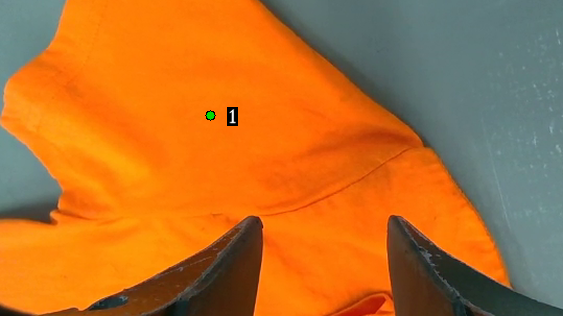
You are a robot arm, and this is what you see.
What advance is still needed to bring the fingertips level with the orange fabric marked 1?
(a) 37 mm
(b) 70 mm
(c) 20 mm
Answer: (b) 70 mm
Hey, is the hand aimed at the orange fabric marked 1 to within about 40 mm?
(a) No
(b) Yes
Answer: (a) No
